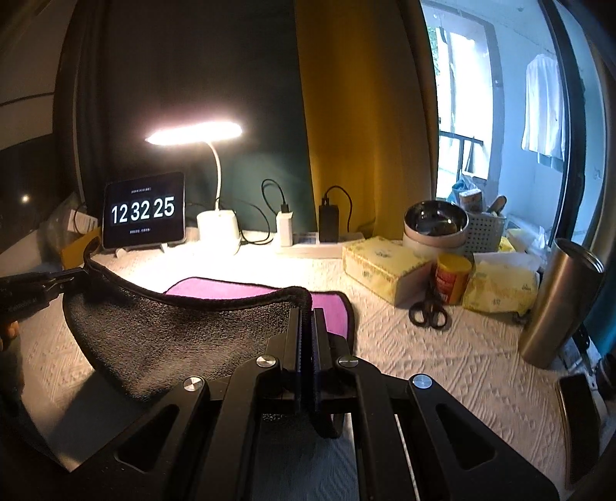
Query: Okay, how far behind the spot at pixel (465, 386) does the yellow tissue box at (380, 265) sit? No need to be exact. Don't use digits.
Result: six inches
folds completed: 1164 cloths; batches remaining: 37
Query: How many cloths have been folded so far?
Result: 1164 cloths
Query: Which one is farther, camera-wise: the power strip at (316, 246) or the steel bowl at (435, 223)?
Result: the power strip
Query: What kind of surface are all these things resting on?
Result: They are on a table covered with a pale, textured cloth.
Query: What's the depth to the spot at pixel (314, 142)? No need to be exact. Don't use digits.
Result: eighteen inches
Query: Find the distance between the lit white desk lamp at (217, 227) and the camera. No need to be exact. Don't use digits.
Result: nineteen inches
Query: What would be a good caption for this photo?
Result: A gripper lifts a dark cloth over a cluttered, lamp-lit table.
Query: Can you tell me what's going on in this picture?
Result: Dark gripper arms hold up a dark fuzzy cloth over a table by a window, with a lit lamp, a clock display, scissors, a tumbler and other household items around it.
